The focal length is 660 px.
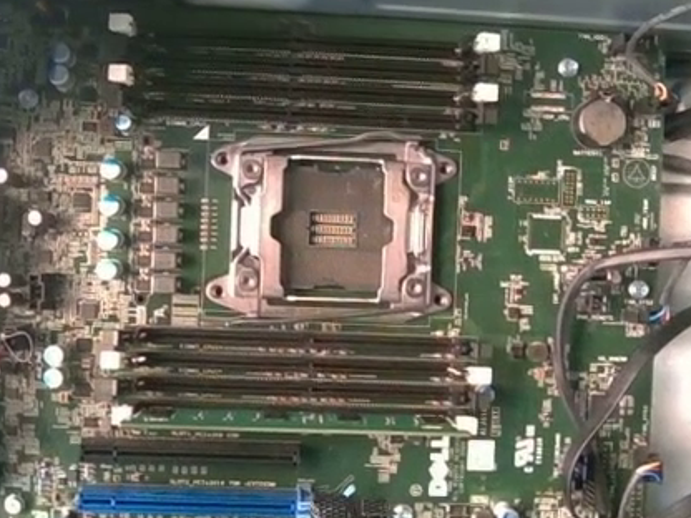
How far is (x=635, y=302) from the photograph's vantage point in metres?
0.288

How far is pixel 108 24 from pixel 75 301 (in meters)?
0.114

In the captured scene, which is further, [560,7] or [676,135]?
[676,135]

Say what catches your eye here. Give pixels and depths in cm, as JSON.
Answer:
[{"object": "ram", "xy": [289, 417], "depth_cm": 27.6}, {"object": "socket", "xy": [324, 223], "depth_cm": 27.7}]

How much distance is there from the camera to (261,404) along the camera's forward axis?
0.274 metres

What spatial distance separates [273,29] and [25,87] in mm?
107

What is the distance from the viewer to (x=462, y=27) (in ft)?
0.919

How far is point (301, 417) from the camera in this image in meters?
0.277

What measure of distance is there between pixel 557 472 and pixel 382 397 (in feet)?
0.278

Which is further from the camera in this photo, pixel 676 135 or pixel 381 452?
pixel 676 135

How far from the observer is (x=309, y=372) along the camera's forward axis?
27.7 cm

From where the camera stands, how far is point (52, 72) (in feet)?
0.874

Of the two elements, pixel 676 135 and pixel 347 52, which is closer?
pixel 347 52

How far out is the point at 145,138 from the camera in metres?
0.273

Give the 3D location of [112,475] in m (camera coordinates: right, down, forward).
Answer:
(-0.099, 0.092, 0.273)

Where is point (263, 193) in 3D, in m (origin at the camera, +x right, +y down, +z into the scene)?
(-0.034, -0.027, 0.270)

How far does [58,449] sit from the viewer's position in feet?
0.889

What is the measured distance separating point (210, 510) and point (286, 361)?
0.229ft
